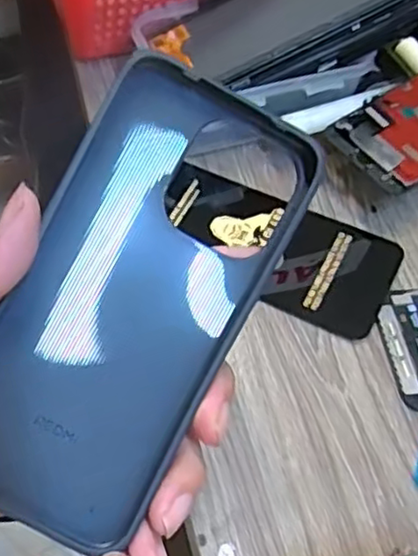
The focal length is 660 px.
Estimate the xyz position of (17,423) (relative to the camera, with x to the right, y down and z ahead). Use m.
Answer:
(-0.067, 0.051, 0.219)

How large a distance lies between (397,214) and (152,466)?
27.2 centimetres

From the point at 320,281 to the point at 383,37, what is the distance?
15.5 centimetres

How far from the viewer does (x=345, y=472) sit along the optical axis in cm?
33.6

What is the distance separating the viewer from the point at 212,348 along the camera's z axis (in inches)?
9.31

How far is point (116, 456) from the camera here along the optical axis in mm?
227

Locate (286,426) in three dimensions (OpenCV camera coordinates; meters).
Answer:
(0.039, 0.078, 0.346)

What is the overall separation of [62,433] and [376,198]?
0.944ft

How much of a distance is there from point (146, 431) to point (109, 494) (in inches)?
1.02

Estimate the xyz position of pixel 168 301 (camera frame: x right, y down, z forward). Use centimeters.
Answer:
(-1.5, 0.9, 23.9)

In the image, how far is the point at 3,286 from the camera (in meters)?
0.199

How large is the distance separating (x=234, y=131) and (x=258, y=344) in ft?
0.511

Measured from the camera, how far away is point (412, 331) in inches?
15.25

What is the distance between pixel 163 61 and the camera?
236 millimetres

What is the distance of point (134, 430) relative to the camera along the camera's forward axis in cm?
22.9

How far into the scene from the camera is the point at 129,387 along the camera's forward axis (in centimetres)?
23.1

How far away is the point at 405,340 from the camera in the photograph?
15.09 inches
